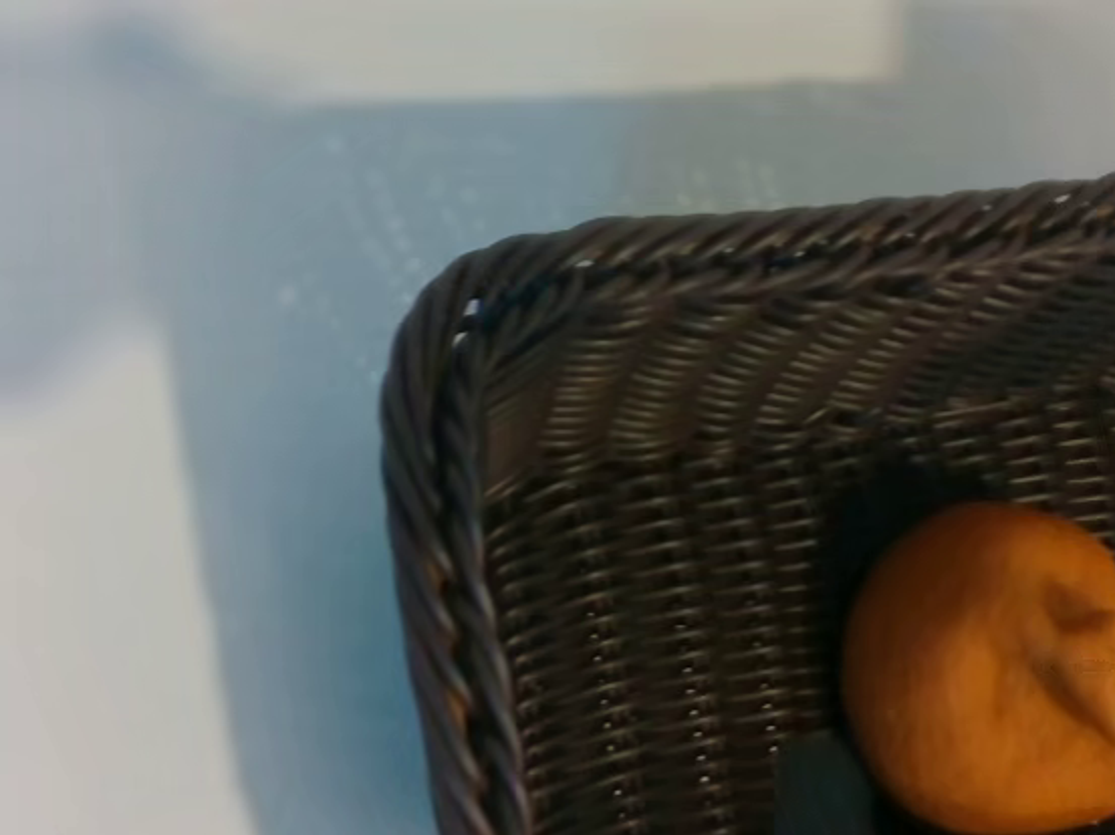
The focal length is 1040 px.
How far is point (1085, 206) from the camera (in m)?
0.180
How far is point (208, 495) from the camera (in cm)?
19.1
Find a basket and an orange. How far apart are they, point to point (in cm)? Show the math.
Basket: pixel (638, 412), depth ≈ 20.3 cm
Orange: pixel (1015, 704), depth ≈ 20.4 cm
Difference across the image ≈ 9.3 cm
Depth difference = 20.4 - 20.3 = 0.1 cm
Total distance = sqrt(difference across the image^2 + depth difference^2) = sqrt(9.3^2 + 0.1^2) = 9.3 cm
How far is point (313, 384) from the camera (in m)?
0.199
